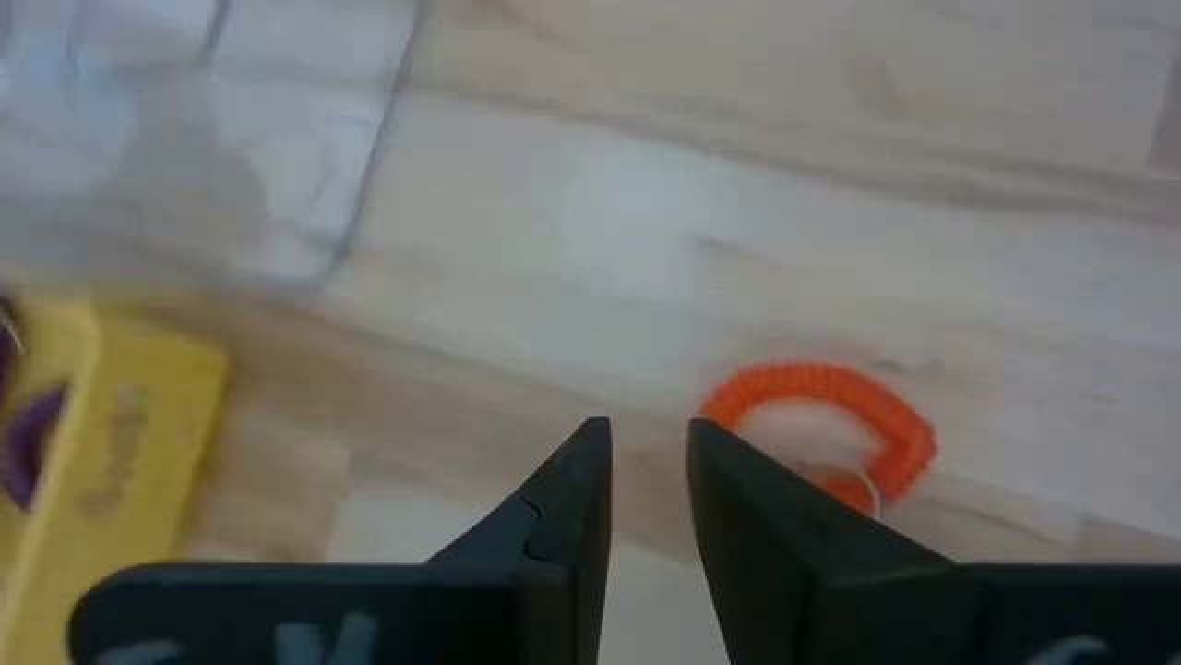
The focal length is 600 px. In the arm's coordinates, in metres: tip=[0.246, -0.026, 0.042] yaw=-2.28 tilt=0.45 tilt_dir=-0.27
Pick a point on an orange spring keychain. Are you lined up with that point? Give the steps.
Orange spring keychain: at (768, 381)
Spot straight below the gripper: (673, 413)
Error right in the image ≈ 0.026 m
Error up in the image ≈ 0.009 m
Image right, in the arm's axes = (cos(yaw), sin(yaw)) = (cos(-2.28), sin(-2.28)) = (-0.651, -0.759)
Image up, in the arm's axes = (-sin(yaw), cos(yaw)) = (0.759, -0.651)
Move = error right · image right + error up · image up = 0.026 · (-0.651, -0.759) + 0.009 · (0.759, -0.651) = (-0.010, -0.026) m
New position = tip + move = (0.246, -0.026) + (-0.010, -0.026) = (0.236, -0.052) m
Length of the move = √((-0.010)² + (-0.026)²) = 0.028 m
Lined up (within 0.02 m)? 0.028 ≥ 0.02, so no
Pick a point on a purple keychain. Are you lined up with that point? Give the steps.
Purple keychain: at (26, 433)
Spot straight below the gripper: (673, 413)
Error right in the image ≈ -0.204 m
Error up in the image ≈ -0.009 m
Image right, in the arm's axes = (cos(yaw), sin(yaw)) = (cos(-2.28), sin(-2.28)) = (-0.651, -0.759)
Image up, in the arm's axes = (-sin(yaw), cos(yaw)) = (0.759, -0.651)
Move = error right · image right + error up · image up = -0.204 · (-0.651, -0.759) + (-0.009) · (0.759, -0.651) = (0.126, 0.161) m
New position = tip + move = (0.246, -0.026) + (0.126, 0.161) = (0.372, 0.135) m
Length of the move = √(0.126² + 0.161²) = 0.204 m
Lined up (within 0.02 m)? 0.204 ≥ 0.02, so no
